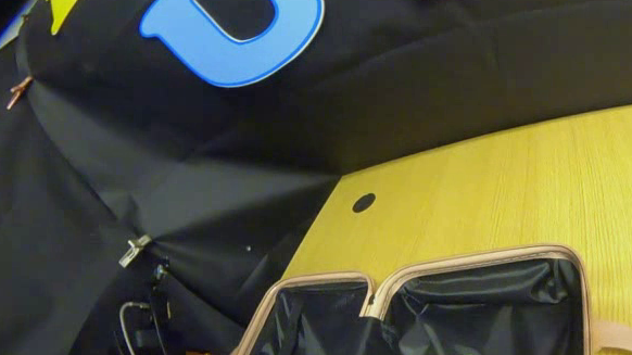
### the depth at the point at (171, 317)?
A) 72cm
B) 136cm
A) 72cm

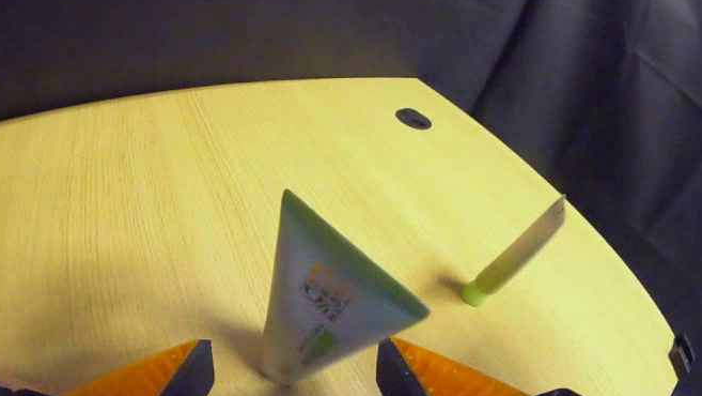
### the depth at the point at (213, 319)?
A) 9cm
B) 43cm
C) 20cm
C) 20cm

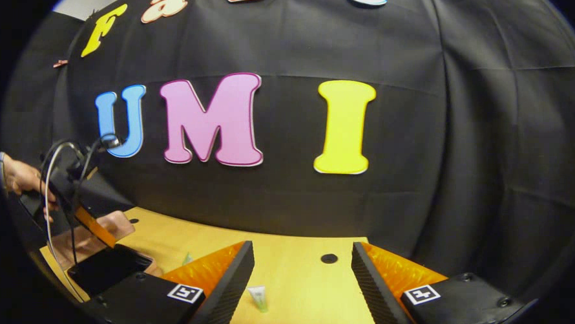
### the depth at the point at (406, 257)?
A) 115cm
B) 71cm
B) 71cm

